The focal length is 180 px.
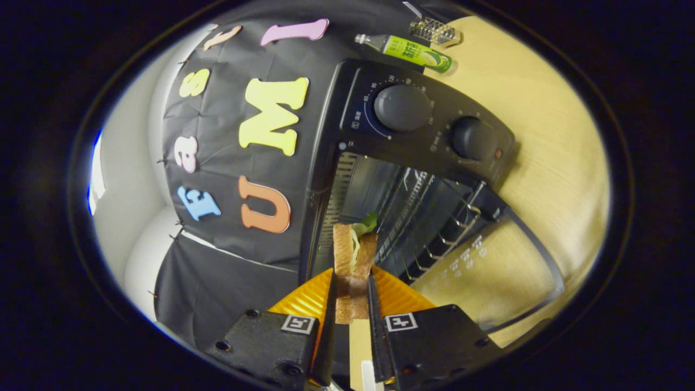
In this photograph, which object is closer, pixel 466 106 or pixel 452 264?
pixel 466 106

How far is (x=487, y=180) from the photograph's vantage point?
0.118 meters

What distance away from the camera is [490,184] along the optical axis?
0.123 m

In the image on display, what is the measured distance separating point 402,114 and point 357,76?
0.124ft

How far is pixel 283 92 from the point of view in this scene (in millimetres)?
506

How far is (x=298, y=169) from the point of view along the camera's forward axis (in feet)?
2.171

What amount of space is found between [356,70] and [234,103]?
840 mm

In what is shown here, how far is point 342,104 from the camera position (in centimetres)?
9.0

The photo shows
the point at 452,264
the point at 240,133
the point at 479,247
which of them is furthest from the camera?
the point at 240,133

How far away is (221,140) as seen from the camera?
25.48 inches

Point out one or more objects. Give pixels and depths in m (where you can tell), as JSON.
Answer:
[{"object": "sandwich", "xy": [353, 260]}, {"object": "small wire stand", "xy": [434, 30]}, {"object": "toaster oven", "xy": [412, 163], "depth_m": 0.113}, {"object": "green bottle", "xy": [407, 49]}, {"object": "desk", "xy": [548, 163]}, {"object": "wire rack", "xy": [434, 238]}]

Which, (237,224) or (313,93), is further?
(237,224)

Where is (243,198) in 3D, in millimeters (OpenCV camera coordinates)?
(-545, -24, 778)

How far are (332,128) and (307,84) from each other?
590 mm

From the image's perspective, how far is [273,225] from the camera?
0.821 m

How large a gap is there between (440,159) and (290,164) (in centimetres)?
64.1

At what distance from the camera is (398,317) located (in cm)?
6.1

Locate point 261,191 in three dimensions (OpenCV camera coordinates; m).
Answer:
(-0.415, -0.056, 0.743)
